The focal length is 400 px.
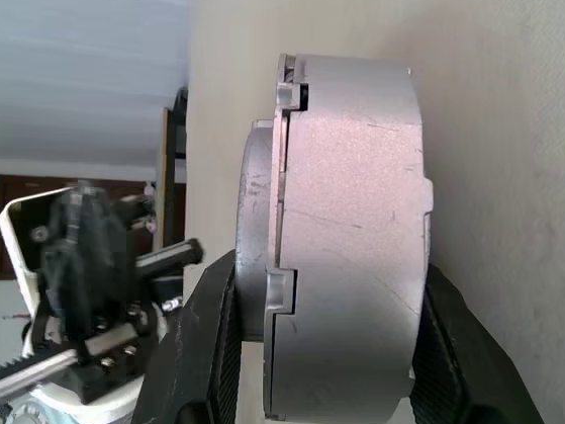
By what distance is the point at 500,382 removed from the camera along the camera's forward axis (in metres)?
0.06

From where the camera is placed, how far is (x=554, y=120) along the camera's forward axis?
0.294 feet

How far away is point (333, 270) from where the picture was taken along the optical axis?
6.8cm

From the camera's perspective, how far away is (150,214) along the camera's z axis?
16.9 cm

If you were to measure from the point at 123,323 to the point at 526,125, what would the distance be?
15.7cm

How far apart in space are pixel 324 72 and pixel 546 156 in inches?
2.13

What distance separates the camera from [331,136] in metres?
0.07

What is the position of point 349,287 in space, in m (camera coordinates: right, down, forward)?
(0.011, 0.013, 0.068)

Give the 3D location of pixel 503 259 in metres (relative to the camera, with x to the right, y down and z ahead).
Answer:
(0.054, 0.012, 0.098)

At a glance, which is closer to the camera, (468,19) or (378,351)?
(378,351)

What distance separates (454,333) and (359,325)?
0.02 meters

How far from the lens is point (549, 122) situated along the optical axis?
0.09 meters

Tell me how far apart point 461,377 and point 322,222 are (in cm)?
3.2

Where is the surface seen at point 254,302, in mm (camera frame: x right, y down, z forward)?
(-6, 18, 80)

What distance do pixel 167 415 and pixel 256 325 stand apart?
0.03 m

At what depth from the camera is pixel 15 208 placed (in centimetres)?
17.8

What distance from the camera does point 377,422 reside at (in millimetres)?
79

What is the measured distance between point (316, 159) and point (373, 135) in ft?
0.04

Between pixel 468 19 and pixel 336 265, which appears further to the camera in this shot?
pixel 468 19

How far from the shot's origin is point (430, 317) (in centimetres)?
7.3

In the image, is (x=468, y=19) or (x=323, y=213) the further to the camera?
(x=468, y=19)
